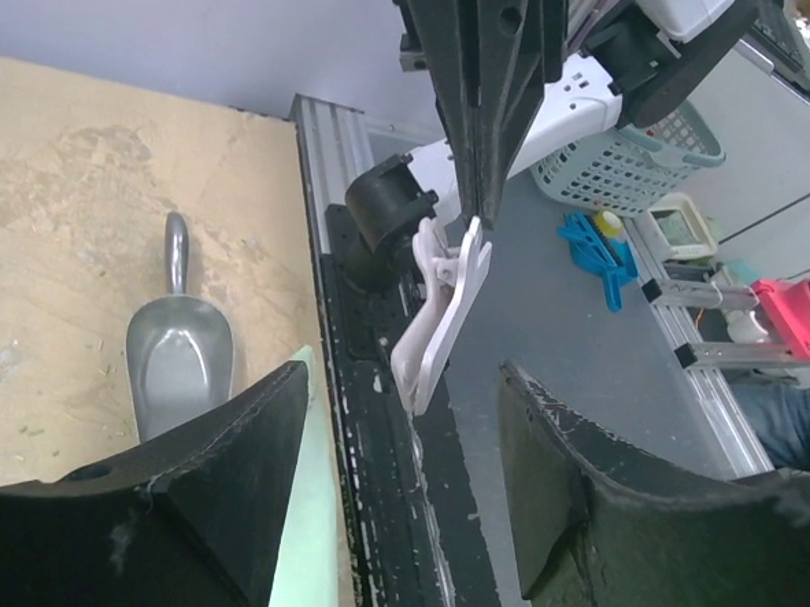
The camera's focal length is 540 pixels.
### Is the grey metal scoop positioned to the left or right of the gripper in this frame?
left

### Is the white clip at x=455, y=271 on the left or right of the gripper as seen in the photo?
right

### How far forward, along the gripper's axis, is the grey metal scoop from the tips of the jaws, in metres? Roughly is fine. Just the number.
0.19

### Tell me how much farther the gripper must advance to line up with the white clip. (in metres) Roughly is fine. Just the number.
0.06

